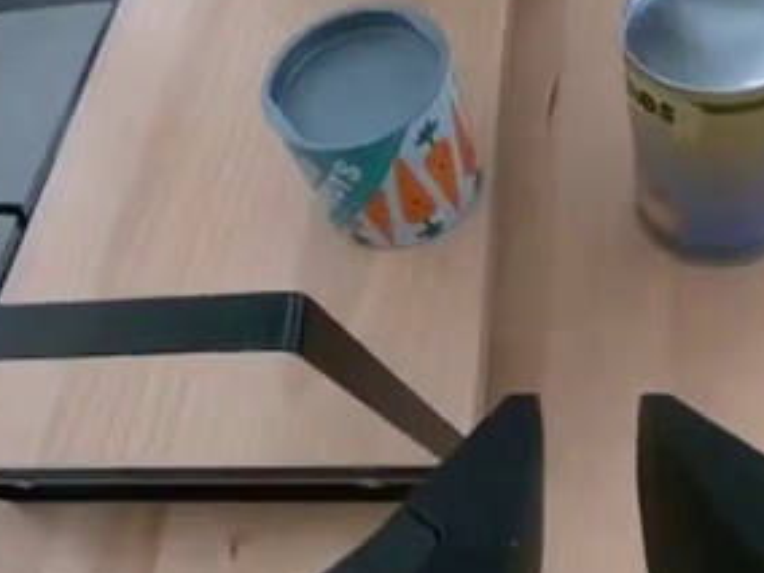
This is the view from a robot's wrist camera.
[request] Which is safer from a crop that removes the bottom part of the photo, the grey-topped can at (361, 95) or the silver-topped can at (730, 6)?
[reply] the silver-topped can
[request] If this picture were projected onto a translucent screen, which side would the silver-topped can at (730, 6) be on for someone watching from behind it: left or right?
[reply] left
[request] If a cloth were dragged sideways across the view toward the right, which would be the final one it met, the grey-topped can at (361, 95) or the silver-topped can at (730, 6)?
[reply] the silver-topped can
